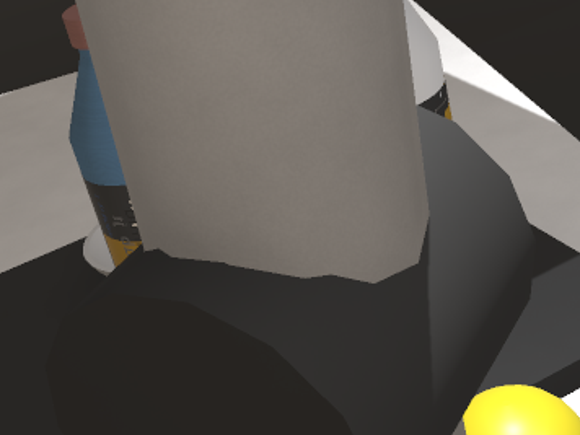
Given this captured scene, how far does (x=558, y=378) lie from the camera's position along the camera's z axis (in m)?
0.48

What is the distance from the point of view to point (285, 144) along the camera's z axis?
9.10 inches

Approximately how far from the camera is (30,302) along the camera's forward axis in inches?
25.04

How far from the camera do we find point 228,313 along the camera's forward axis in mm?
236

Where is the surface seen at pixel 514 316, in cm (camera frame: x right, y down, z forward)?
(6.0, 2.7, 30.7)

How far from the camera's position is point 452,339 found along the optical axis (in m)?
0.27

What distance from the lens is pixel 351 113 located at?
0.23 m

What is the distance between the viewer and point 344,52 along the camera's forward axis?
8.97 inches

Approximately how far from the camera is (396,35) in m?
0.24

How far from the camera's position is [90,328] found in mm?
258
